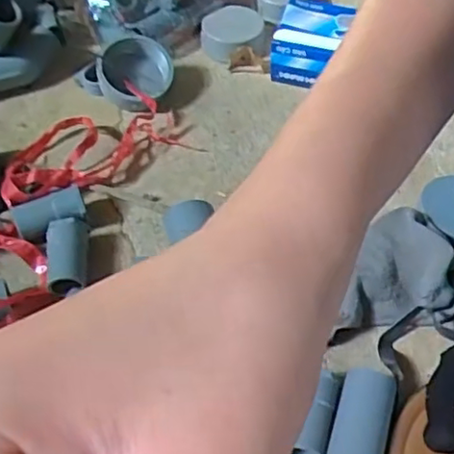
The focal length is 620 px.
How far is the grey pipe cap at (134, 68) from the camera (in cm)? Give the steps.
Edges: (96, 73), (174, 73)
Real span ~ 7.1 cm
Span in the image = 174 - 96 = 78 px
Depth = focal length * real span / span in the image = 620 * 7.1 / 78 = 56.4 cm
